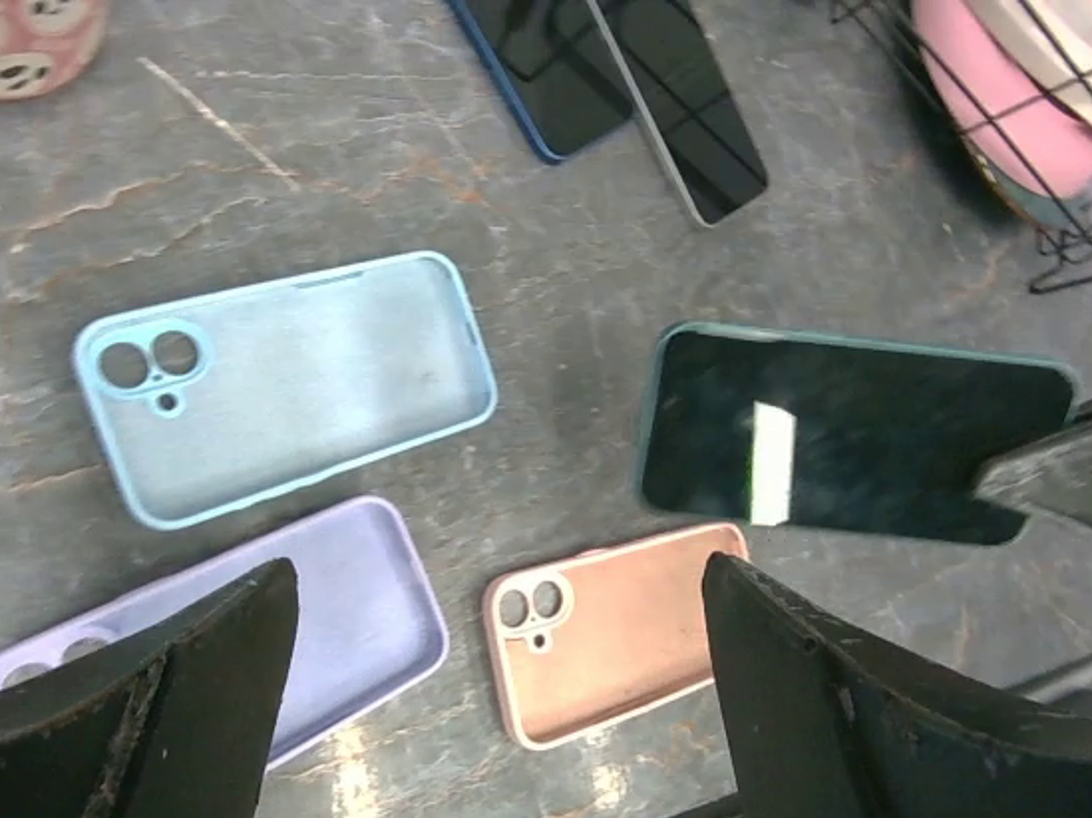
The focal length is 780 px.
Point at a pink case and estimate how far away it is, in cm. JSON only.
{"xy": [627, 627], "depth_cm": 36.6}
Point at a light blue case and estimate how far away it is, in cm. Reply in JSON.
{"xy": [289, 385], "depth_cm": 29.9}
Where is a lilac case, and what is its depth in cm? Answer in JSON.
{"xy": [355, 613], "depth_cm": 30.0}
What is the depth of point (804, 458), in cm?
27.2
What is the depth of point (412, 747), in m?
0.311
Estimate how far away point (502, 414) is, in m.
0.347
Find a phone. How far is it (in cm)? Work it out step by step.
Position in the image: (846, 430)
Edge pixels: (847, 530), (866, 340)
Size in the image = √((866 − 847)² + (530 − 340)²) = 191 px
True size ≈ 6.8 cm
Distance = focal length × true size ÷ size in the image = 780 × 6.8 ÷ 191 = 27.8 cm
